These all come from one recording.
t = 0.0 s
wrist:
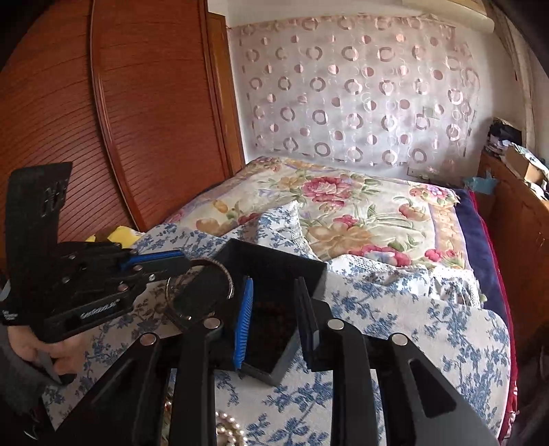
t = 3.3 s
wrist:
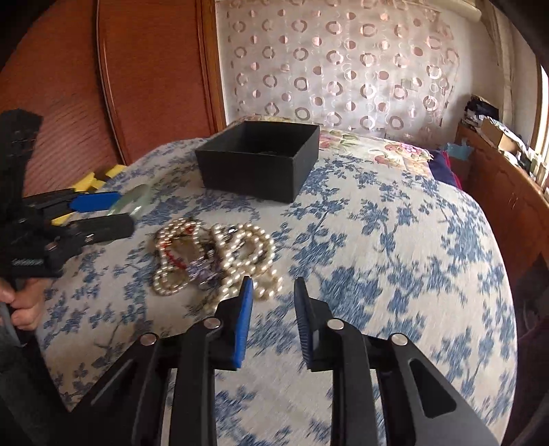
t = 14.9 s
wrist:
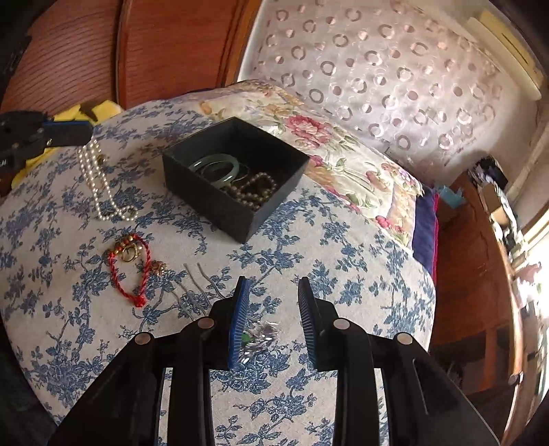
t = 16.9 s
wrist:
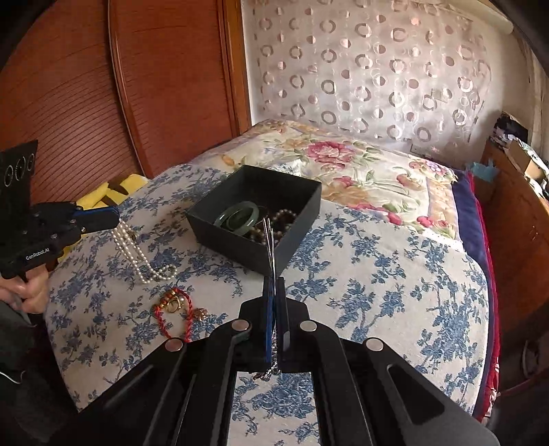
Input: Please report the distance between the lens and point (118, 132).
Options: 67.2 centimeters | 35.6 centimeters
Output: 67.2 centimeters
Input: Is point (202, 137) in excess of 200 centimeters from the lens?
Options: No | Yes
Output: No
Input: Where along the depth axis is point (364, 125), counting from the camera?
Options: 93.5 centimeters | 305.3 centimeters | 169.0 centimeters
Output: 169.0 centimeters
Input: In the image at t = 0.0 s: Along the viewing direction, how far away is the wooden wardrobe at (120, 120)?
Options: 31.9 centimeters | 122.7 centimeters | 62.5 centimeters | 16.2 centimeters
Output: 62.5 centimeters
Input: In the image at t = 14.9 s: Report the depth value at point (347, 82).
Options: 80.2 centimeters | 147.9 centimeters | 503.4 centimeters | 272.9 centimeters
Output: 147.9 centimeters
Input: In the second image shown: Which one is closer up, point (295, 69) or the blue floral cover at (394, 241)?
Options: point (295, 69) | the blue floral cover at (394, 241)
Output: the blue floral cover at (394, 241)
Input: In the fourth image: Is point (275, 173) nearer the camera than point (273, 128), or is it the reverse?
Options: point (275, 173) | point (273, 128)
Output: point (275, 173)
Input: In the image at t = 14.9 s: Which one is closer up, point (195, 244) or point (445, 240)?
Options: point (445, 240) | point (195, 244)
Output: point (195, 244)
